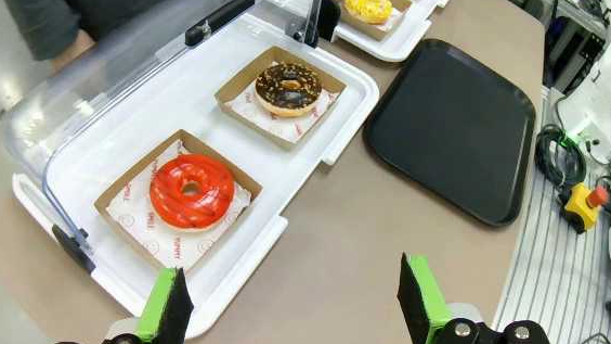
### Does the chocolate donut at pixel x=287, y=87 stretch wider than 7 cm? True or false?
true

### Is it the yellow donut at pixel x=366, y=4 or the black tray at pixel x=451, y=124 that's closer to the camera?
the black tray

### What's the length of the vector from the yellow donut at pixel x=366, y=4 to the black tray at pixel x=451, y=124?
27.3 cm

